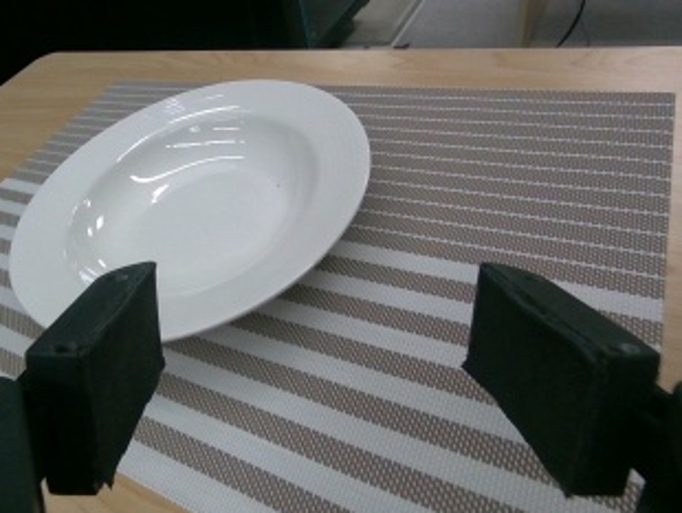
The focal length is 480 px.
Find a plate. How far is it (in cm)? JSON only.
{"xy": [214, 188], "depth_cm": 30.9}
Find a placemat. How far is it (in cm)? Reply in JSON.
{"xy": [320, 423], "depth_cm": 19.9}
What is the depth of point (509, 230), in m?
0.238
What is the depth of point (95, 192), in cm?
30.7
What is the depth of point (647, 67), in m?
0.290
